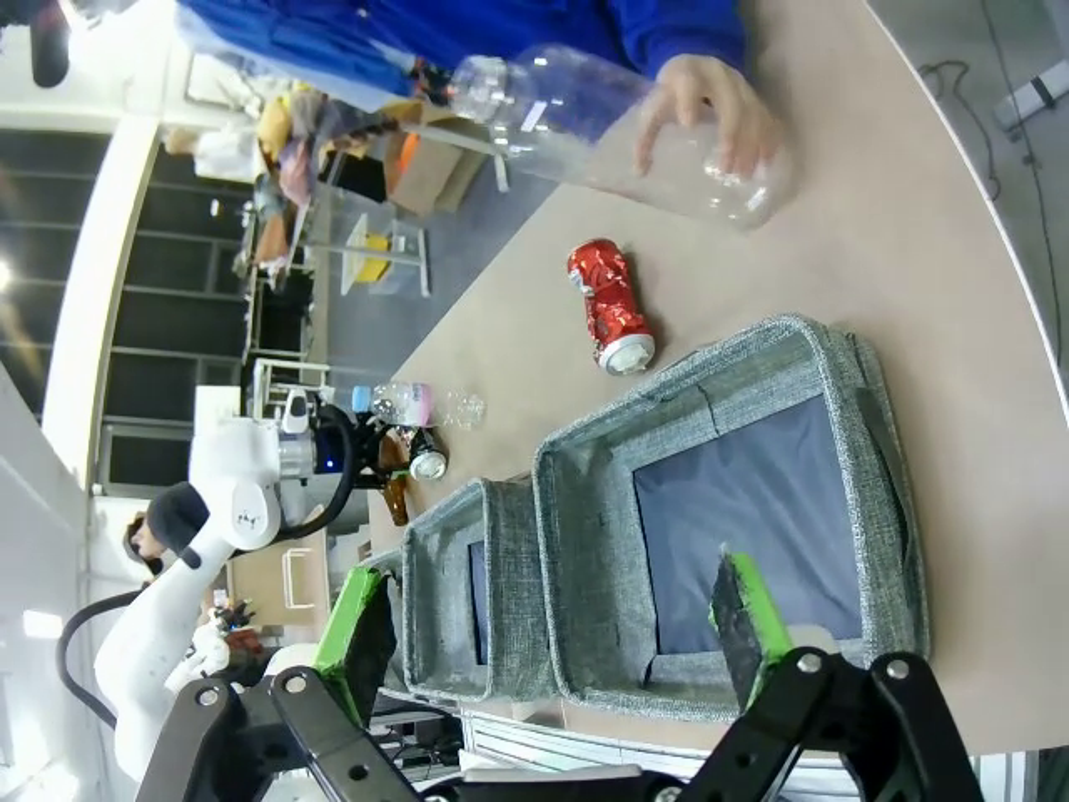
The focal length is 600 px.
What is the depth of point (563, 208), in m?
0.657
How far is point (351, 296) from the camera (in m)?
4.534
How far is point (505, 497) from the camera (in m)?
0.578
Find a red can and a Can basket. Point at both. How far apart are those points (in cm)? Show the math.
Red can: pixel (608, 306), depth ≈ 52.1 cm
Can basket: pixel (720, 376), depth ≈ 39.3 cm
Gap across the image ≈ 9.1 cm
Depth gap = 52.1 - 39.3 = 12.8 cm
Distance = sqrt(gap across the image^2 + depth gap^2) = sqrt(9.1^2 + 12.8^2) = 15.7 cm
